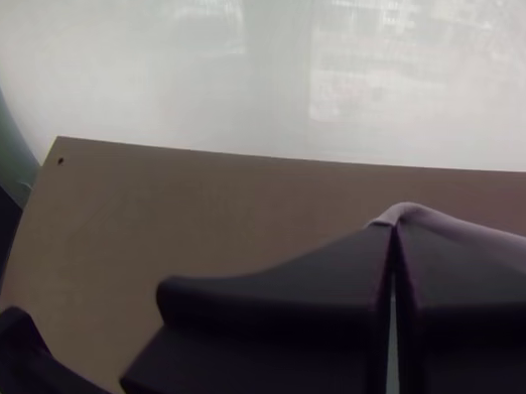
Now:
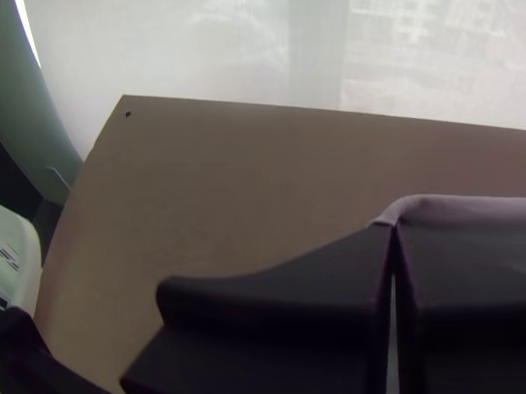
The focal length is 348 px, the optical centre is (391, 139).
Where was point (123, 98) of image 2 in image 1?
[57, 140]
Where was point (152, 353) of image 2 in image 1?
on the gripper
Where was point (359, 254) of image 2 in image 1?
on the gripper
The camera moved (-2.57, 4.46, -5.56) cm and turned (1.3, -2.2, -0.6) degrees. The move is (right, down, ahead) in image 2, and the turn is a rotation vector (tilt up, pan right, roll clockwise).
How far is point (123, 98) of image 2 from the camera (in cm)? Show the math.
Match in image 1: (57, 140)
Lens distortion: too large to triangulate
Depth by eye: about 27.3 cm
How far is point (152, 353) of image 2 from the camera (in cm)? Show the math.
Match in image 1: it moves with the camera, so can't triangulate
Depth by eye: about 3.2 cm
